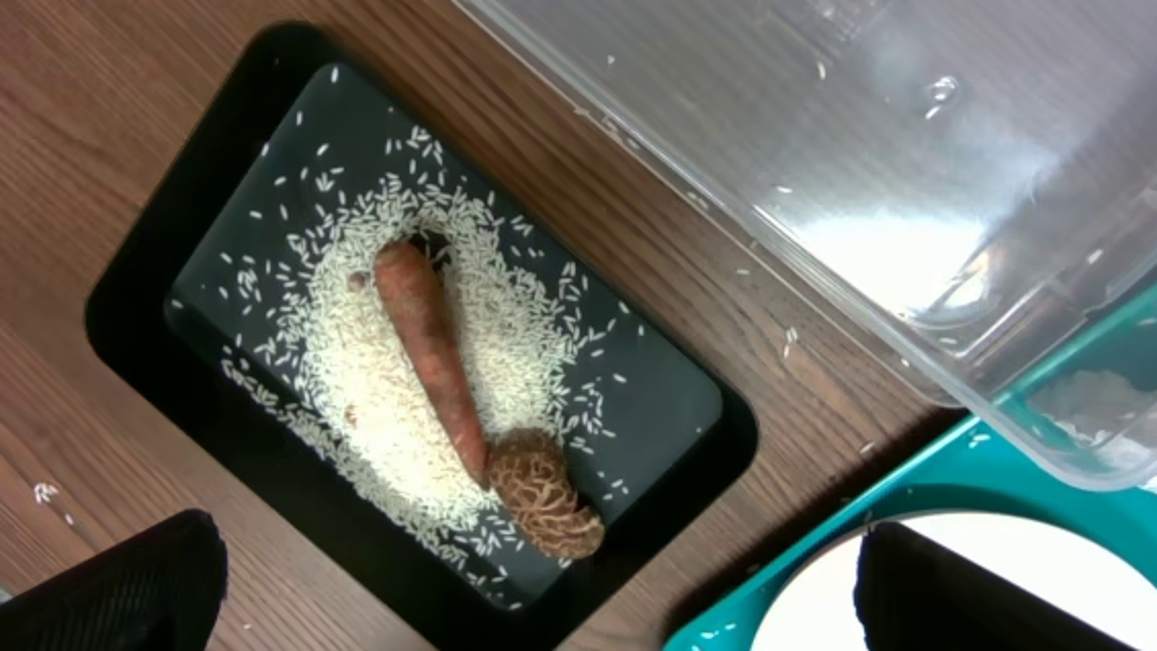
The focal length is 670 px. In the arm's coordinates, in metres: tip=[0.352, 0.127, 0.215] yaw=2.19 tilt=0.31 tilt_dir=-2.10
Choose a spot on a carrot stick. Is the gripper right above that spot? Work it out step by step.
Carrot stick: at (406, 281)
Spot straight below the gripper: (603, 307)
Gap right in the image ≈ -0.087 m
Gap up in the image ≈ 0.013 m
Image right, in the arm's axes = (cos(yaw), sin(yaw)) = (cos(2.19), sin(2.19)) = (-0.580, 0.814)
Image up, in the arm's axes = (-sin(yaw), cos(yaw)) = (-0.814, -0.580)
Move = gap right · image right + gap up · image up = -0.087 · (-0.580, 0.814) + 0.013 · (-0.814, -0.580) = (0.040, -0.078) m
Goal = tip + move = (0.352, 0.127) + (0.040, -0.078) = (0.392, 0.049) m
Length of the move = √(0.040² + (-0.078)²) = 0.088 m
Lined up (within 0.02 m)? 0.088 ≥ 0.02, so no
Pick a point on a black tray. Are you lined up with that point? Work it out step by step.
Black tray: at (164, 324)
Spot straight below the gripper: (603, 307)
Gap right in the image ≈ -0.227 m
Gap up in the image ≈ -0.016 m
Image right, in the arm's axes = (cos(yaw), sin(yaw)) = (cos(2.19), sin(2.19)) = (-0.580, 0.814)
Image up, in the arm's axes = (-sin(yaw), cos(yaw)) = (-0.814, -0.580)
Move = gap right · image right + gap up · image up = -0.227 · (-0.580, 0.814) + (-0.016) · (-0.814, -0.580) = (0.145, -0.175) m
Goal = tip + move = (0.352, 0.127) + (0.145, -0.175) = (0.497, -0.048) m
Length of the move = √(0.145² + (-0.175)²) = 0.227 m
Lined up (within 0.02 m)? 0.227 ≥ 0.02, so no
